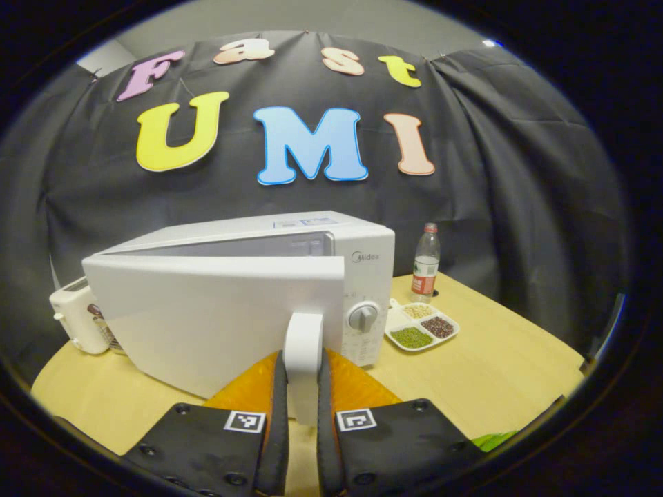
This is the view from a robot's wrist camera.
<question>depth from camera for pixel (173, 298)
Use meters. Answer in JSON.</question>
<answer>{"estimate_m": 0.142}</answer>
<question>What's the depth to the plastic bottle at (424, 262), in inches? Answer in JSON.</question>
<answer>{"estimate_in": 20.7}</answer>
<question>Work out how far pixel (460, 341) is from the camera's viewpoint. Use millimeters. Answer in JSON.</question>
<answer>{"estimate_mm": 383}</answer>
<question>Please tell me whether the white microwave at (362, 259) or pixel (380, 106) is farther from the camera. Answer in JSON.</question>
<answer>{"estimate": "pixel (380, 106)"}</answer>
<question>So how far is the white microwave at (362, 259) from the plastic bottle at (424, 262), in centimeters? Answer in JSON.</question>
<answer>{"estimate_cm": 33.9}</answer>
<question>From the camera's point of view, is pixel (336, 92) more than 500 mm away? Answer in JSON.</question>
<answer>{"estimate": true}</answer>
